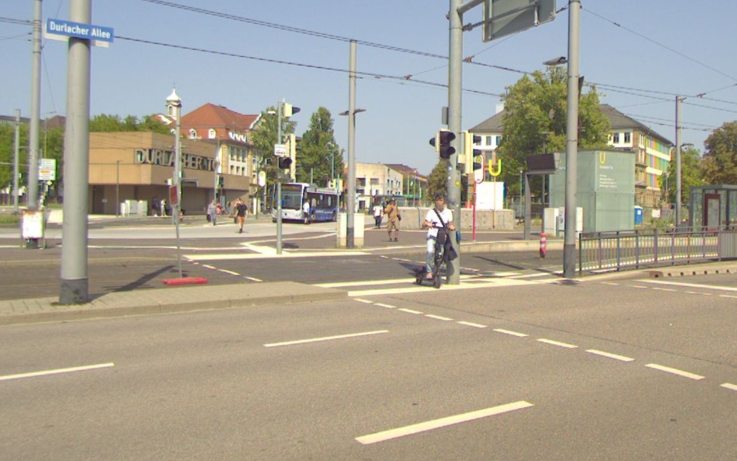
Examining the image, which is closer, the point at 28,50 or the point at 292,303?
the point at 292,303

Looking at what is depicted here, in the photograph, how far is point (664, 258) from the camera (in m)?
16.3

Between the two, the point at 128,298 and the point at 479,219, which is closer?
the point at 128,298

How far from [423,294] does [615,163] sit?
2449 centimetres

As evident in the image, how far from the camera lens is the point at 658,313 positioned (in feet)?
27.1

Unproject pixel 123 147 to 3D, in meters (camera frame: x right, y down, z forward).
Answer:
(-22.60, -7.46, 60.69)

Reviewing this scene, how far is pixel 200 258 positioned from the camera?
1749cm

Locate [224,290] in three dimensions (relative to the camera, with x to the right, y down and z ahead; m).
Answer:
(-2.20, 0.88, 10.09)

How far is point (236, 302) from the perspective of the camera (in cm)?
967

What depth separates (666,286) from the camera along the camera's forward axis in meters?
11.6

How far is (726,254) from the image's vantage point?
17399mm

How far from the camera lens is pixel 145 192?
213 ft

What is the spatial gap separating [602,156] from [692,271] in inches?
685

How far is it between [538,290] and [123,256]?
11.6 m

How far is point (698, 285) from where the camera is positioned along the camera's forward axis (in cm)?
1182

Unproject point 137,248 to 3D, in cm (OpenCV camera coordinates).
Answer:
(-663, 48, 1897)

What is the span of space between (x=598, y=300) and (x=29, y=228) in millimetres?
18343

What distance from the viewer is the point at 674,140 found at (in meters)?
33.3

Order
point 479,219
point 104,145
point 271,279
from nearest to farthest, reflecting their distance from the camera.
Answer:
point 271,279 < point 479,219 < point 104,145

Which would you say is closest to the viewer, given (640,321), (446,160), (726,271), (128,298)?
(640,321)

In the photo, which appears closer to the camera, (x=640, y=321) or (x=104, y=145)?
(x=640, y=321)

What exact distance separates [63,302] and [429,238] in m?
6.32

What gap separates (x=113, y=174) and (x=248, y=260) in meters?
48.8
